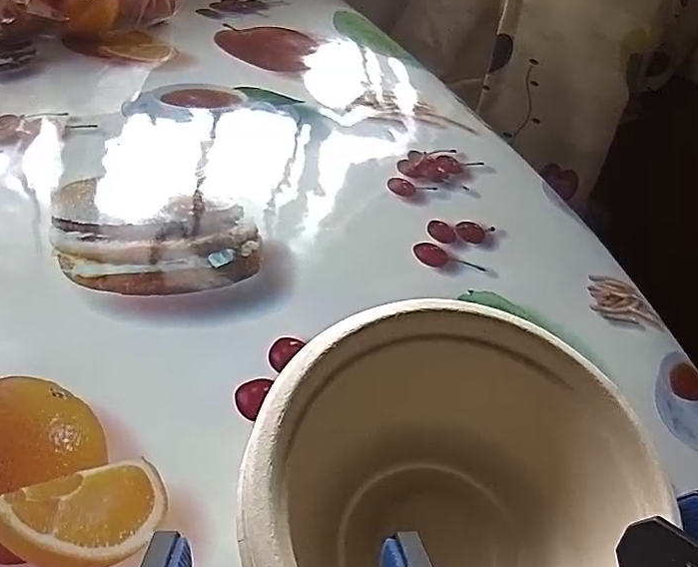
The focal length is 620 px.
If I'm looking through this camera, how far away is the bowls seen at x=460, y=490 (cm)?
18.6cm.
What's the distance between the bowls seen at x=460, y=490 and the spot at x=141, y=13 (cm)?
37.8cm.
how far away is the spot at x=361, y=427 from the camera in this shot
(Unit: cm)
17.2cm.
